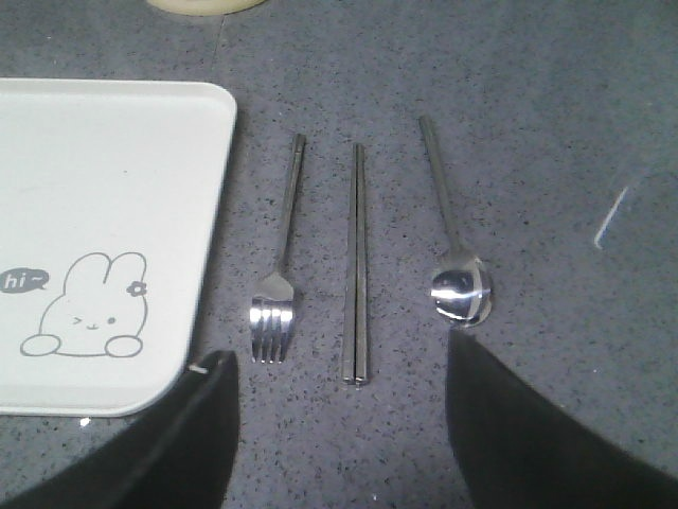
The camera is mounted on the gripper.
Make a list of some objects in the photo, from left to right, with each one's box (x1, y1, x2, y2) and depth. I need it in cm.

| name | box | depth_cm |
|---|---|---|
| white tray | [0, 80, 236, 416] | 36.4 |
| silver fork | [250, 134, 306, 363] | 30.6 |
| metal chopstick | [341, 143, 369, 385] | 29.6 |
| silver spoon | [420, 116, 493, 328] | 31.8 |

